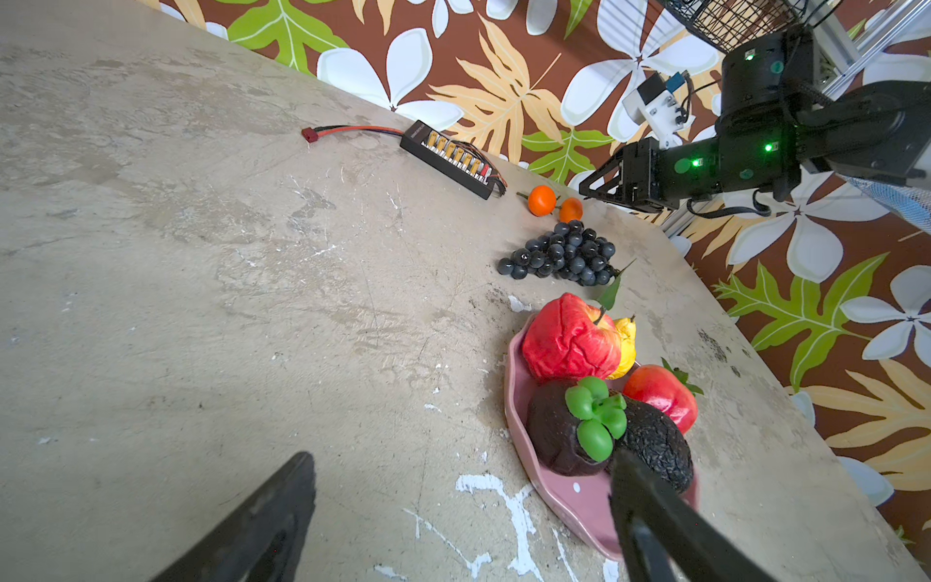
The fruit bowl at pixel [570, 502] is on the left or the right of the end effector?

right

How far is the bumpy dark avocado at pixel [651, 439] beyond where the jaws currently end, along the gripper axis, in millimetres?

98

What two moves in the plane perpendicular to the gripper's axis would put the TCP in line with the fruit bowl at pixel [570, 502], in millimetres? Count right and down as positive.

(+76, +142)

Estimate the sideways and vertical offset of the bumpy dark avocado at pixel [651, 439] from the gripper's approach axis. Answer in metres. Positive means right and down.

(+0.133, +0.106)

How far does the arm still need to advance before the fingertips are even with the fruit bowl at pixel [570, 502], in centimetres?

7.9

